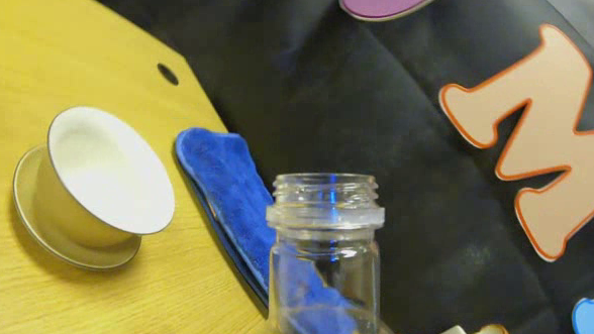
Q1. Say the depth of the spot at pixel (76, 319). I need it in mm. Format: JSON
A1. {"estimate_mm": 141}

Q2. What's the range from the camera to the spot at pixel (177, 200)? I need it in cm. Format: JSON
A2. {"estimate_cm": 34.2}

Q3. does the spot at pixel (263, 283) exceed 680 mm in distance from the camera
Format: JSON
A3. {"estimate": false}

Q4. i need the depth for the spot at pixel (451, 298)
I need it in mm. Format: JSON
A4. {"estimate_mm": 437}

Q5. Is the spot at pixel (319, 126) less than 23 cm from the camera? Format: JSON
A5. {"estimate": false}

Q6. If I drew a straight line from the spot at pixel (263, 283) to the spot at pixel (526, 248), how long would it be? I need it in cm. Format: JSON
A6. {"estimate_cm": 41.6}

